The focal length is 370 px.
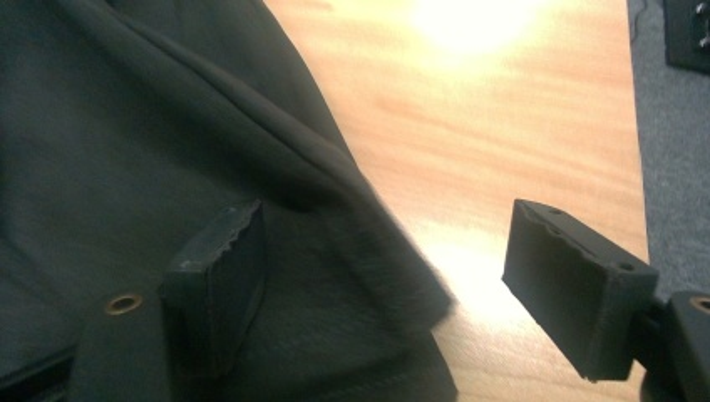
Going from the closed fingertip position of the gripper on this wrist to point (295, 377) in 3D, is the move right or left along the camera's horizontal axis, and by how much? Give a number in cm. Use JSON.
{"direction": "left", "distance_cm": 2.4}

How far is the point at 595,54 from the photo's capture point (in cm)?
17.5

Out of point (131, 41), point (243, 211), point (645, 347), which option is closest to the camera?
point (645, 347)

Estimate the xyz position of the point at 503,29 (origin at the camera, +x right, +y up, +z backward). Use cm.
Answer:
(7.4, 8.5, -18.0)

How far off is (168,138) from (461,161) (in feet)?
0.376

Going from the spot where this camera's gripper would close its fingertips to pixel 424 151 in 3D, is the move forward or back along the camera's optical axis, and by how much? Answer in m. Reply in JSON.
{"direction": "forward", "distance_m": 0.040}

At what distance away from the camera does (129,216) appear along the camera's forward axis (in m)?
0.121

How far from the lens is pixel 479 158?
15.2cm

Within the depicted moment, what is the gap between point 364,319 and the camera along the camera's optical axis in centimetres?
10.6

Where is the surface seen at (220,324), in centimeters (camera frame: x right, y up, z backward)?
(-2.6, -2.4, -6.9)

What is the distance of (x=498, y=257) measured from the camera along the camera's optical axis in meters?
0.137

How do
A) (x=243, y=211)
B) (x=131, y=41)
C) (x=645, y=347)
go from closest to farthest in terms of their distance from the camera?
1. (x=645, y=347)
2. (x=243, y=211)
3. (x=131, y=41)

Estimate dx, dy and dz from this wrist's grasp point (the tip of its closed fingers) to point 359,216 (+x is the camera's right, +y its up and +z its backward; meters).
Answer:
(-0.007, 0.001, -0.004)

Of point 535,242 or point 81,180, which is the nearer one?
point 535,242

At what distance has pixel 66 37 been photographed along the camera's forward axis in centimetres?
15.7

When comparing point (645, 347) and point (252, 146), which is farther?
point (252, 146)

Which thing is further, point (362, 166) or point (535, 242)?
point (362, 166)

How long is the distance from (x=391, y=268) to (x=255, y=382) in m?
0.049

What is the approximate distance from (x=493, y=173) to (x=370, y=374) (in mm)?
94

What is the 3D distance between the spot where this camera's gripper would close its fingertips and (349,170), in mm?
22

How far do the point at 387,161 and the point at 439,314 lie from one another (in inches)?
2.52

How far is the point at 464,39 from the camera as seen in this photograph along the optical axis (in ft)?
0.580

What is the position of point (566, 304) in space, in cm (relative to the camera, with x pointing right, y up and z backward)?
(4.5, -2.2, -7.6)

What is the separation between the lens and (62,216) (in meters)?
0.119

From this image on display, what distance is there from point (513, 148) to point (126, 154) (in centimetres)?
15.3

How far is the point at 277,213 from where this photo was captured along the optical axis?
0.415 ft

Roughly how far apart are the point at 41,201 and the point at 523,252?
15.0cm
